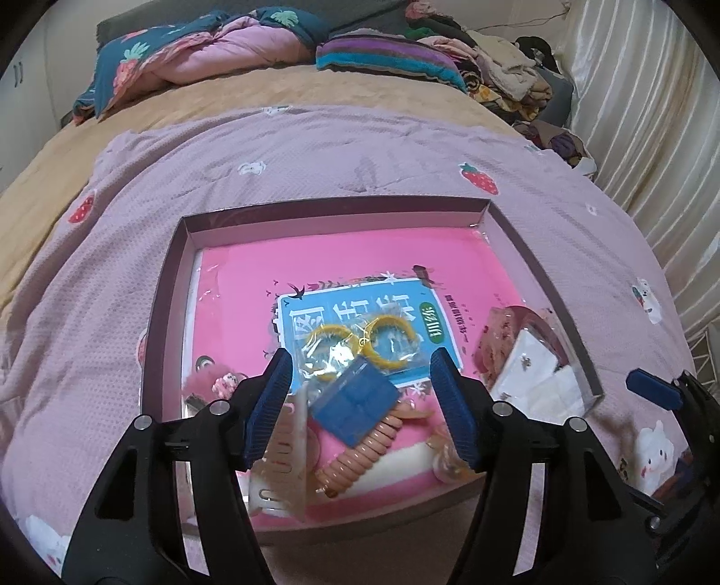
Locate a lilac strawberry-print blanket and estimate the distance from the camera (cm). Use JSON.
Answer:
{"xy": [314, 149], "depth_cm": 33.9}

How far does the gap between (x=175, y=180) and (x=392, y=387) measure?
0.331 meters

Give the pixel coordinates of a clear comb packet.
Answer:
[279, 468]

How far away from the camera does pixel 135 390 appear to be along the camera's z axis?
137 millimetres

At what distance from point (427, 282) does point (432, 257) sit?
34 mm

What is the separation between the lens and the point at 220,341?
0.571 feet

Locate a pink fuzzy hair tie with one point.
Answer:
(211, 383)

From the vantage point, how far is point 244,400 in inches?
3.11

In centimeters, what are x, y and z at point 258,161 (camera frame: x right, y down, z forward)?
(-12.5, -15.6, 30.4)

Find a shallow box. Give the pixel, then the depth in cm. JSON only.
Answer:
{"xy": [178, 251], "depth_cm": 18.4}

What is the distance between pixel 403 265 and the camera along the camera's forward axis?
237mm

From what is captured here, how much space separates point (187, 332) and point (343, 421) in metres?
0.130

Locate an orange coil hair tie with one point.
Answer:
[360, 455]

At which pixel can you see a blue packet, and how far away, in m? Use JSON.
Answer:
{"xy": [355, 407], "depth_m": 0.133}

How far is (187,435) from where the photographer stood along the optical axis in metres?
0.063

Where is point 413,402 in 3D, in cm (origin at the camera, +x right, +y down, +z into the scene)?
(3.5, 7.4, 16.5)

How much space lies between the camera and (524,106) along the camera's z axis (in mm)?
1215

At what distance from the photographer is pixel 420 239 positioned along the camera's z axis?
26.0 cm

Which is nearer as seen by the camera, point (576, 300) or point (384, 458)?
point (384, 458)

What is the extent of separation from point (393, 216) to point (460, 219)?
78 mm

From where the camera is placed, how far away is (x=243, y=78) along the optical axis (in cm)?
68.1

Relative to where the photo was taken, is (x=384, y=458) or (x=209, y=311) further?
(x=209, y=311)

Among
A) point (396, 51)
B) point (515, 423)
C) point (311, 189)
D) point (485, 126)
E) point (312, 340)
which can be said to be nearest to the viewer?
point (515, 423)
